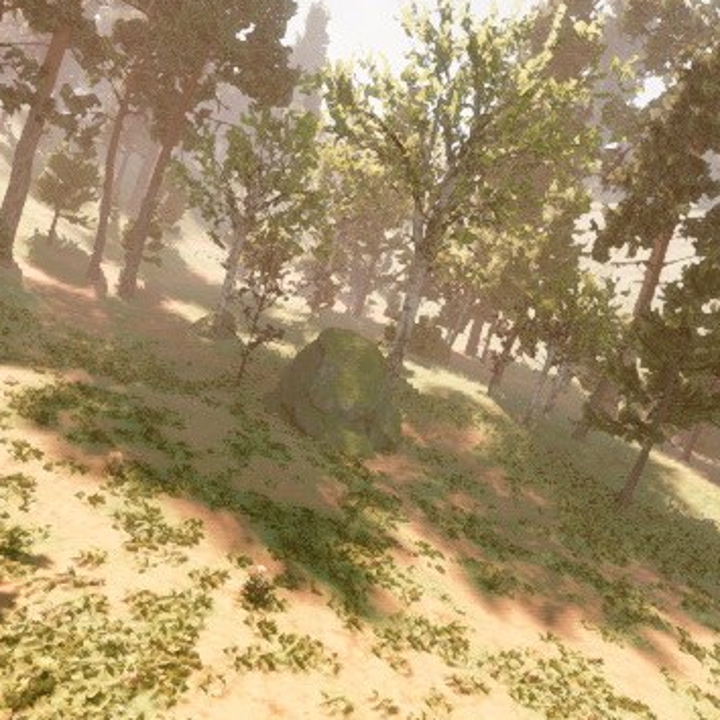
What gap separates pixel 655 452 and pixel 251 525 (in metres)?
34.6

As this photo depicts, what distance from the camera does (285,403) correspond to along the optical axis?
1319 inches

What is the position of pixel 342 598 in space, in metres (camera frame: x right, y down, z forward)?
(-0.43, 6.67, 18.05)

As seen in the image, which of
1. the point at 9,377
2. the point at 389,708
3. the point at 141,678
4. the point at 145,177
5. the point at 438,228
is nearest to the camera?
the point at 141,678

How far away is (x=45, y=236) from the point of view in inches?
1993

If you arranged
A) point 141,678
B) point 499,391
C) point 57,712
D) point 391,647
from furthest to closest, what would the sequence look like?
point 499,391 → point 391,647 → point 141,678 → point 57,712

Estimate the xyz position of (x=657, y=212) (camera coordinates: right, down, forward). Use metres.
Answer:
(16.48, -8.08, 35.09)

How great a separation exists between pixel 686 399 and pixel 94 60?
41322mm

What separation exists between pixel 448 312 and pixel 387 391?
89.9 feet

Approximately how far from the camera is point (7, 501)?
1690 centimetres

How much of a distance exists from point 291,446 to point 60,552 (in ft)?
45.3

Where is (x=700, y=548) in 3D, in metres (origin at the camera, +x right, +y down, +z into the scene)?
(17.54, 9.68, 32.29)

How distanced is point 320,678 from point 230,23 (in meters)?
38.9

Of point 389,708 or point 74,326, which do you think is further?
point 74,326

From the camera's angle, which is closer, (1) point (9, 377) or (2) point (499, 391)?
(1) point (9, 377)

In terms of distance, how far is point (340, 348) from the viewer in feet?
116

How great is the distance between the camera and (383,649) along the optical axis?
650 inches

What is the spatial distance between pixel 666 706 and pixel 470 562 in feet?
25.2

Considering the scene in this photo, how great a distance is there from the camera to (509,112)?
29.7 metres

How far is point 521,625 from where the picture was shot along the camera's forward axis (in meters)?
20.8

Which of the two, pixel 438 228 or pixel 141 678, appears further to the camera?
pixel 438 228

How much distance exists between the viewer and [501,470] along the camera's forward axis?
114 feet

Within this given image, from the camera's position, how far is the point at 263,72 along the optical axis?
42.3m
